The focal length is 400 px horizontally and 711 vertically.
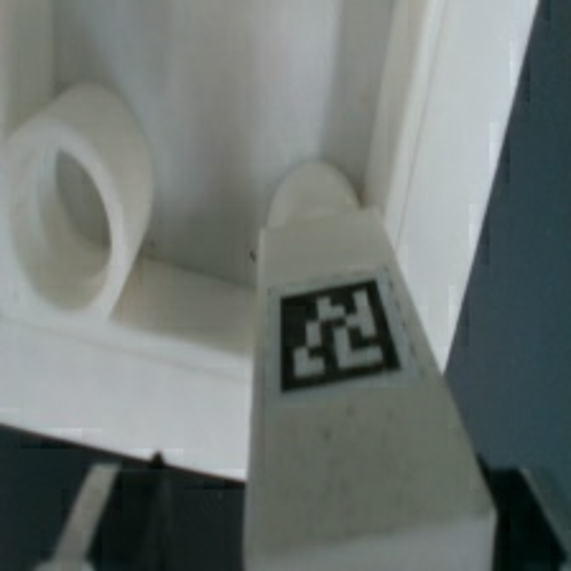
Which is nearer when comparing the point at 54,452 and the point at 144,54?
the point at 144,54

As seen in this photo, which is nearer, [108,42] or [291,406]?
[291,406]

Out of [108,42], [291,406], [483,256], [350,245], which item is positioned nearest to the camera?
[291,406]

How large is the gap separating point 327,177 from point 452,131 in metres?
0.036

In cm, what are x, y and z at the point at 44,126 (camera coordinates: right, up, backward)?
(-6.0, 2.1, -9.8)

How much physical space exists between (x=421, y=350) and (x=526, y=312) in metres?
0.097

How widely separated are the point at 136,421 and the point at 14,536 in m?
0.089

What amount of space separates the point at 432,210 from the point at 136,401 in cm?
8.7

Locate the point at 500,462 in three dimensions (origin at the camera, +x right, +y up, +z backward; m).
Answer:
(0.086, -0.042, -0.164)

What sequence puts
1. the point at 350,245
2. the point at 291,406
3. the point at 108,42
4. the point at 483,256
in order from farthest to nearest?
the point at 483,256, the point at 108,42, the point at 350,245, the point at 291,406

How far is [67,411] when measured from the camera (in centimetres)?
11.5

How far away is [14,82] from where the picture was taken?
3.96 inches

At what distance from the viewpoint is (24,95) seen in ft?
0.346

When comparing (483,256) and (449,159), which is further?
(483,256)

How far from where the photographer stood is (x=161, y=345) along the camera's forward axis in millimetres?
113

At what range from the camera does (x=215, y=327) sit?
120 mm

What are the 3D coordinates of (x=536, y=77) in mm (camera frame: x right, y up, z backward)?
(77, 35, -125)

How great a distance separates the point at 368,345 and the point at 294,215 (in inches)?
1.80

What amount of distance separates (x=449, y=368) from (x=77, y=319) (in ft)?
0.411

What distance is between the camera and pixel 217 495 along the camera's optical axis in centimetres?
16.1

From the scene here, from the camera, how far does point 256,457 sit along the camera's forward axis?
0.062 meters

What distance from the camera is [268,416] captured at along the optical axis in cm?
6.7

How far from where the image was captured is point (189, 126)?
0.408 feet
